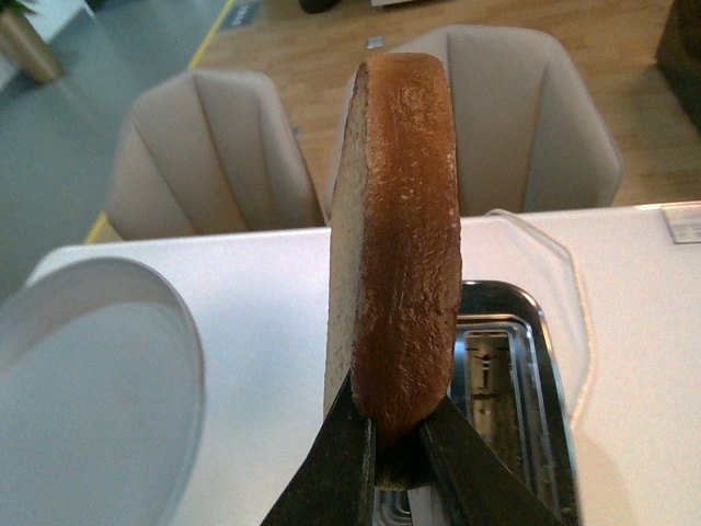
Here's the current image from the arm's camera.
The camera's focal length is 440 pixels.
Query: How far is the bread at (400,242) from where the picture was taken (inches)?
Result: Approximately 3.1 inches.
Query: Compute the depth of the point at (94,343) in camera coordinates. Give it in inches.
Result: The camera is 11.0 inches from the point at (94,343).
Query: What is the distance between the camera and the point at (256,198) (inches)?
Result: The depth is 38.3 inches.
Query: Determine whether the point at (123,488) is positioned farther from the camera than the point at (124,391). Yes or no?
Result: no
